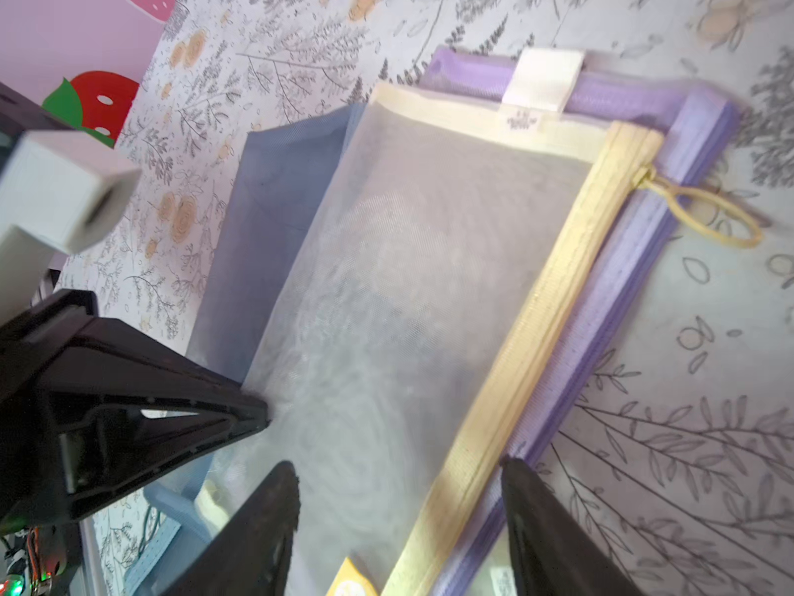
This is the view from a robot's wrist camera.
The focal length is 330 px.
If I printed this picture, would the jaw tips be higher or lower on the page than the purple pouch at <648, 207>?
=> lower
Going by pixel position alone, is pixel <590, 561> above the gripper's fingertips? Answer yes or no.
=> no
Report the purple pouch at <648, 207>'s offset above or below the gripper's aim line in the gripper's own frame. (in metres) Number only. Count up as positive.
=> 0.06
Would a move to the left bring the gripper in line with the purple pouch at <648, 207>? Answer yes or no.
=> no
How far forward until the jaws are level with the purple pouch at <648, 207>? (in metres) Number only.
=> 0.04
